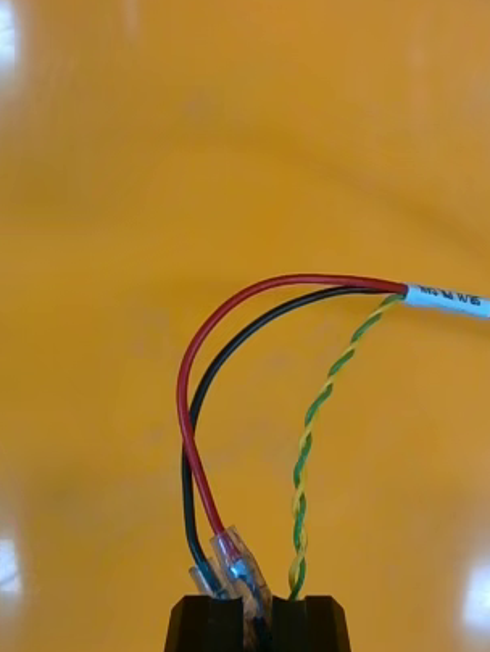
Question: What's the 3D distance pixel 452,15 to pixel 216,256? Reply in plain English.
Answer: Taking depth into account, pixel 452,15 and pixel 216,256 are 84 mm apart.

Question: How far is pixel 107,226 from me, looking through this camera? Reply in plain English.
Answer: The estimated depth of pixel 107,226 from the camera is 167 mm.

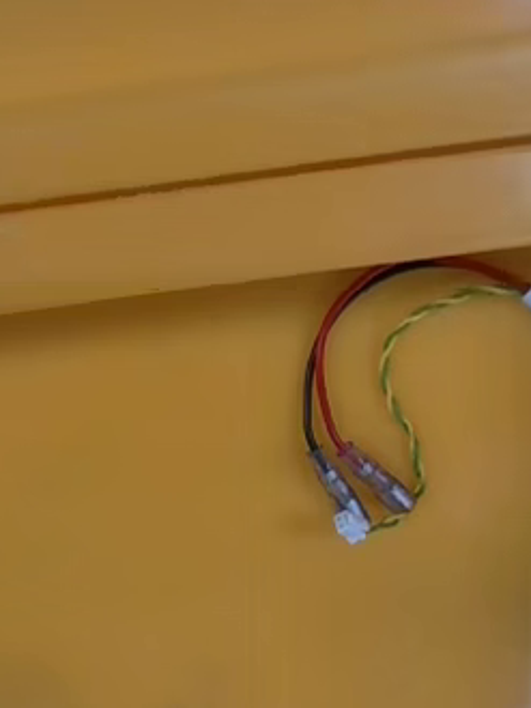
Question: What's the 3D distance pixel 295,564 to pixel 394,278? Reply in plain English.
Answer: Taking depth into account, pixel 295,564 and pixel 394,278 are 75 mm apart.

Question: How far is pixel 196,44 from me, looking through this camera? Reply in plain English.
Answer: The estimated depth of pixel 196,44 from the camera is 192 mm.

